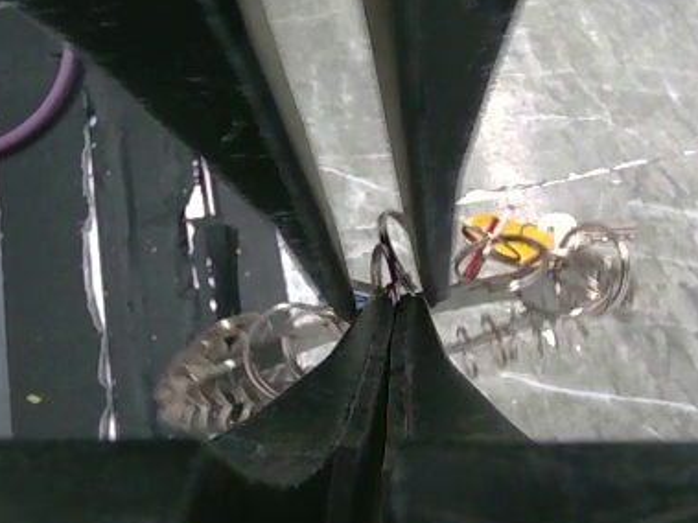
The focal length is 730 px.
<question>Quick one: depth of the point at (522, 155), in inches? No need to be exact.</question>
<answer>16</answer>
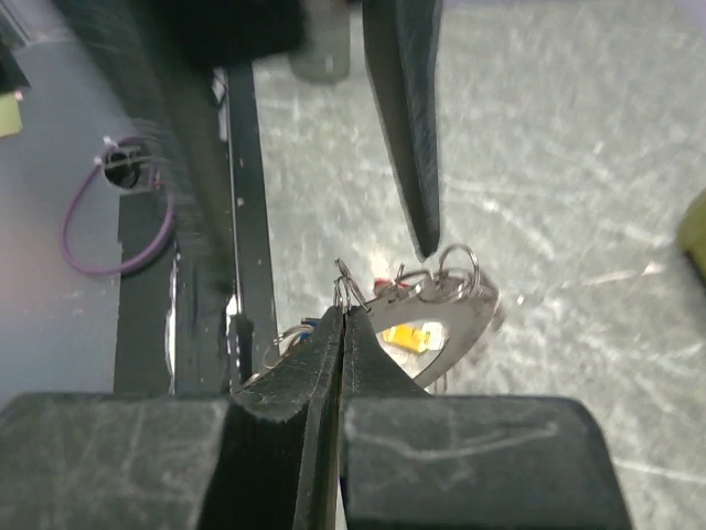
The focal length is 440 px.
<question>Quick one: depth of the point at (385, 204), in inches? No need to be exact.</question>
<answer>20</answer>
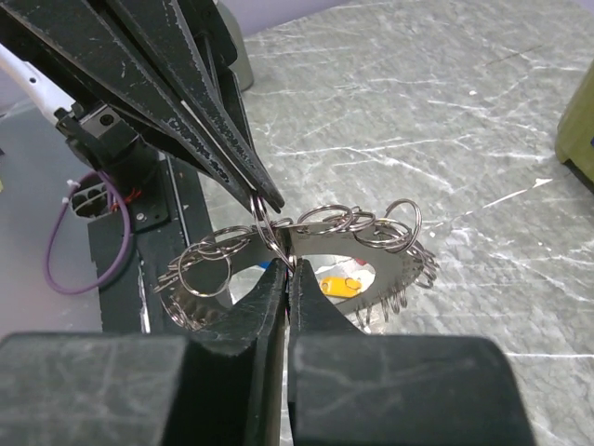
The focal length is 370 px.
<question>Quick one: depth of the point at (283, 288), in inches? No need to be exact.</question>
<answer>4</answer>
